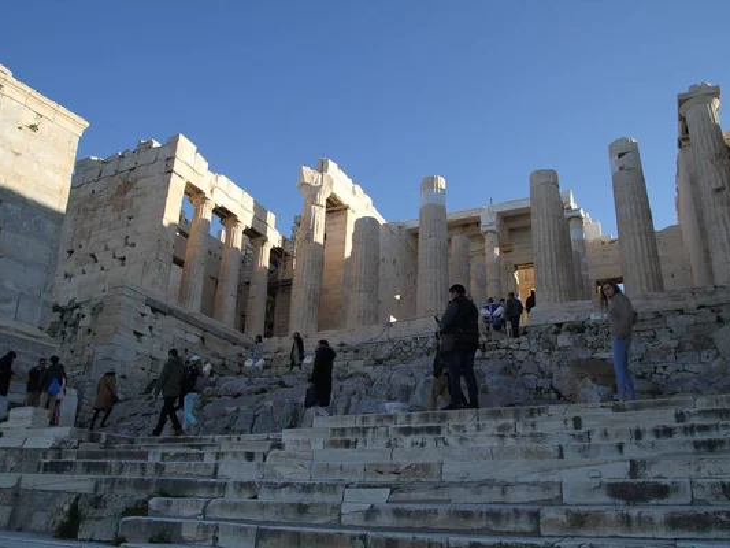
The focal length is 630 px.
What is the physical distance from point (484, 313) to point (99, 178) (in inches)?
592

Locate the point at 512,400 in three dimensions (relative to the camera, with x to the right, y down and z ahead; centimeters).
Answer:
(262, 224, 1112)

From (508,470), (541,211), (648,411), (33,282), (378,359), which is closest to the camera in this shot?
(508,470)

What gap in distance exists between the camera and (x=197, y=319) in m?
18.5

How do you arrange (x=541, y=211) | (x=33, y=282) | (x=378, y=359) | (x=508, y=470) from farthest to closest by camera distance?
(x=541, y=211)
(x=378, y=359)
(x=33, y=282)
(x=508, y=470)

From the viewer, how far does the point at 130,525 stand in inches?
196

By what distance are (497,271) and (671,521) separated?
22.3m

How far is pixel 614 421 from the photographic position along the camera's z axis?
19.1ft

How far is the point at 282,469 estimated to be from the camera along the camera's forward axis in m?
5.64

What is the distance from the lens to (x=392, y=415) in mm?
6886

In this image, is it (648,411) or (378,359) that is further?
(378,359)

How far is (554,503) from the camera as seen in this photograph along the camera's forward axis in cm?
412

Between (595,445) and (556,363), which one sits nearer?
(595,445)

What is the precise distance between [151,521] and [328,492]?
1372 millimetres

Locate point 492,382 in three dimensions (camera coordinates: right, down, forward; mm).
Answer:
(2337, 1996, 11548)

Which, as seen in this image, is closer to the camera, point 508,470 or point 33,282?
point 508,470

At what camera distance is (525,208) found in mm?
26615

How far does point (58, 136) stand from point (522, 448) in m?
11.9

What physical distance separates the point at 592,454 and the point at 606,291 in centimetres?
340

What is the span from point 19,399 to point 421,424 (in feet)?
25.7

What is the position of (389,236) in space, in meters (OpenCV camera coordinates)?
(1.08, -1.65, 27.67)

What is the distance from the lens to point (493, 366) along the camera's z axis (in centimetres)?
1271

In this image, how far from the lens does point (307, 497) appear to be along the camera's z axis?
4.89m
